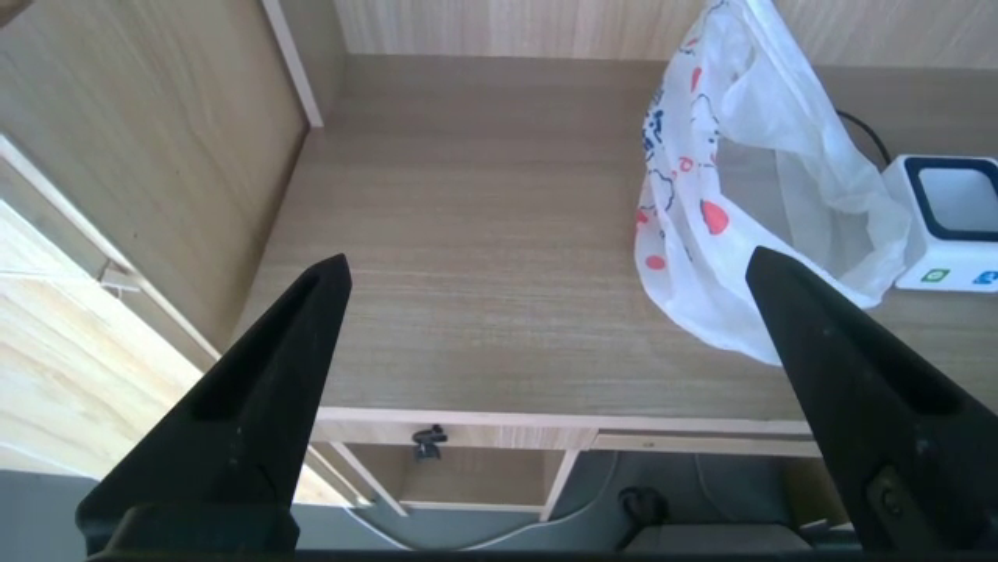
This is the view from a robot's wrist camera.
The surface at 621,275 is 0cm above the table.
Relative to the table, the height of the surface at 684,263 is 5cm.
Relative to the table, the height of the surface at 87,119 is 18cm.
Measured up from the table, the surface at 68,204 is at 16cm.
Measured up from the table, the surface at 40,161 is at 19cm.
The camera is 38cm above the table.
